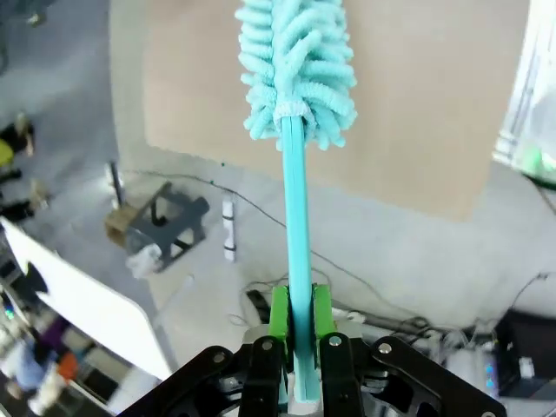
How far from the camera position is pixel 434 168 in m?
0.43

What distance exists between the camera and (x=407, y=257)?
5.044ft

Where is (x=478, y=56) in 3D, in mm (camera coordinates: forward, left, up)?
(324, -259, 210)

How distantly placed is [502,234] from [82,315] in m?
2.11

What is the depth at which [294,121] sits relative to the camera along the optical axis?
128mm

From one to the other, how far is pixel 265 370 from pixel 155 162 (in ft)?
6.28

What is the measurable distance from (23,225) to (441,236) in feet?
15.13

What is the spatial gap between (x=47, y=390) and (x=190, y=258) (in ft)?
10.81

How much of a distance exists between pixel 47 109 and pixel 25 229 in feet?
7.63

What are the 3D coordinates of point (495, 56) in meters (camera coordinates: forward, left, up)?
(0.314, -0.284, 0.210)

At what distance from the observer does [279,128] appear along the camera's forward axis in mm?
135

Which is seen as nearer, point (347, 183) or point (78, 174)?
point (347, 183)

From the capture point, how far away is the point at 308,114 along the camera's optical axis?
13.1cm

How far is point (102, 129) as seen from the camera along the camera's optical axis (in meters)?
1.82

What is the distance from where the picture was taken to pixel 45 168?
91.22 inches

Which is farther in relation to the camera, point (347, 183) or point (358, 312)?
point (358, 312)

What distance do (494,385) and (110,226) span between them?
2644mm

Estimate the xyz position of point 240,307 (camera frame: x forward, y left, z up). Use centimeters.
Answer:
(221.7, 30.8, -67.4)

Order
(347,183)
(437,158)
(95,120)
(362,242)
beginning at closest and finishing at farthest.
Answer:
(437,158)
(347,183)
(362,242)
(95,120)

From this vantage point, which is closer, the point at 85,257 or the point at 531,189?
the point at 531,189

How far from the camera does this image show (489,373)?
1439 millimetres

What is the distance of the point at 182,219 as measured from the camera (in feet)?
5.54

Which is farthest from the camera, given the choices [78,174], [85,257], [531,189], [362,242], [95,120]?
[85,257]
